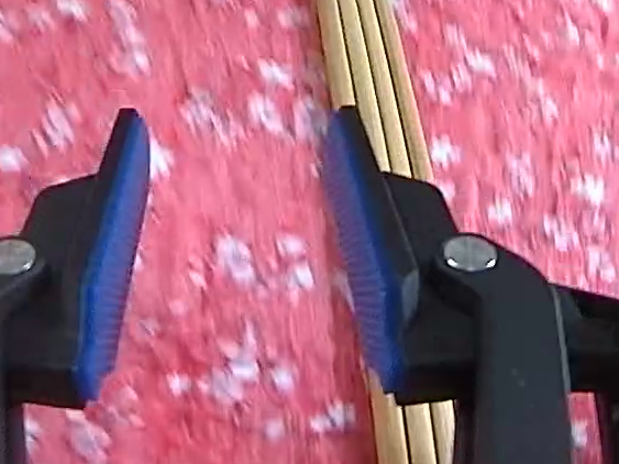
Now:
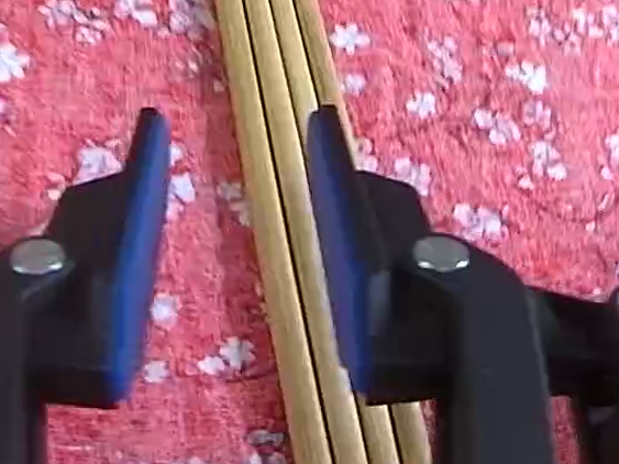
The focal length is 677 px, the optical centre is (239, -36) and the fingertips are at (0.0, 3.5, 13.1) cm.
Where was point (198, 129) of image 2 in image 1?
[318, 228]
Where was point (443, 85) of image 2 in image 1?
[519, 195]
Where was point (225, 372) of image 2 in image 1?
[331, 429]
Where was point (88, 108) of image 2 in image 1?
[225, 204]
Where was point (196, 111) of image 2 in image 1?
[316, 213]
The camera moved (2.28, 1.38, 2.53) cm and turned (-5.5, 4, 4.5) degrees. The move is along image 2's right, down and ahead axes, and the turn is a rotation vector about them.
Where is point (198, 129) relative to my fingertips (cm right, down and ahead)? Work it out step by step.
In image 1: (318, 228)
Lens distortion: large, but it mostly cancels out here
Corrected for the turn = (318, 228) rotated by (5.5, -4, -4.5) degrees = (286, 149)
Shift in x = 286 - 198 = 88 px
Pixels from centre = 286 - 239 = 47 px
Depth = (focal length · move right - pixels from centre · move ahead) / shift = (677 · 2.28 - 47 · 2.53) / 88 = (1543.56 - 118.91) / 88 = 1424.65 / 88 = 16.2 cm
Right of the camera = (x - centre x) · depth / focal length = (198 - 239) · 16.2 / 677 = -1.0 cm
Down from the camera = (y - centre y) · depth / focal length = (129 - (-36)) · 16.2 / 677 = 3.9 cm
From the fingertips = (right, down, depth) - fingertips = (-1.0, 3.9, 16.2) - (0.0, 3.5, 13.1) = (-1.0, 0.4, 3.1) cm
If I closed now, would that point be between the fingertips? no
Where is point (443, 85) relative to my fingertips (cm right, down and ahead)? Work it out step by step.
In image 1: (519, 195)
Lens distortion: too large to triangulate
Depth ≈ 17.3 cm
Right of the camera ≈ 5.4 cm
Down from the camera ≈ 3.2 cm
From the fingertips = (right, down, depth) - fingertips = (5.4, 3.2, 17.3) - (0.0, 3.5, 13.1) = (5.4, -0.3, 4.2) cm
If I closed now, would that point be between the fingertips? no
